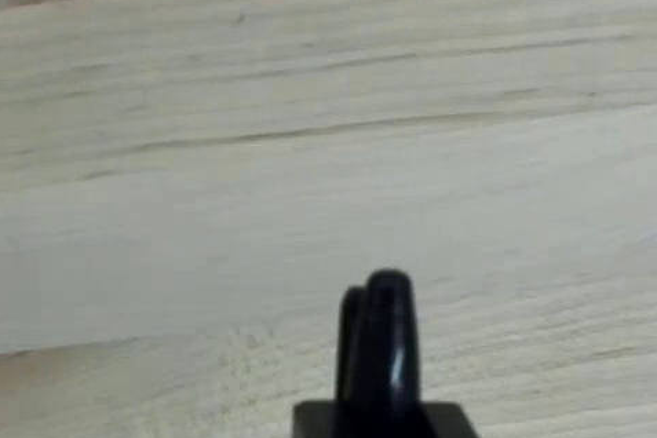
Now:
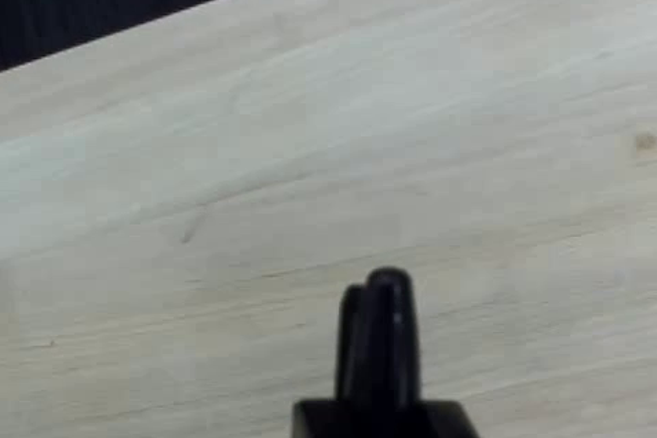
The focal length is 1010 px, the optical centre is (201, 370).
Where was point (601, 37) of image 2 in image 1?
out of view
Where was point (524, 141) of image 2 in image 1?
out of view
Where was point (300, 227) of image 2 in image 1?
out of view
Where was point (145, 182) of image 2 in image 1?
out of view
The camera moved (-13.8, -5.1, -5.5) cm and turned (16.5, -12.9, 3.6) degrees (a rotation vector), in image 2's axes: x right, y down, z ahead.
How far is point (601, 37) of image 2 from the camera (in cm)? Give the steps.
Same point in image 1: out of view, so can't triangulate
Depth ≈ 31.7 cm
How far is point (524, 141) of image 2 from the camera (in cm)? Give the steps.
Same point in image 1: out of view, so can't triangulate
Depth ≈ 32.4 cm
